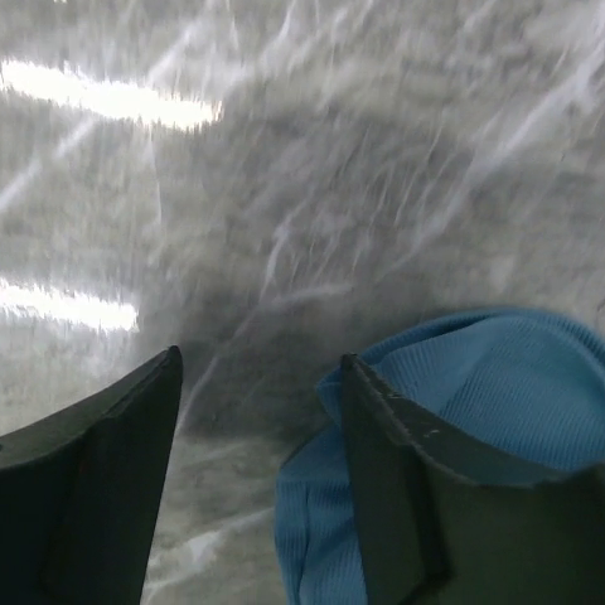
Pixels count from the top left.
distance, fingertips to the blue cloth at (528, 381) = 3.6 inches.
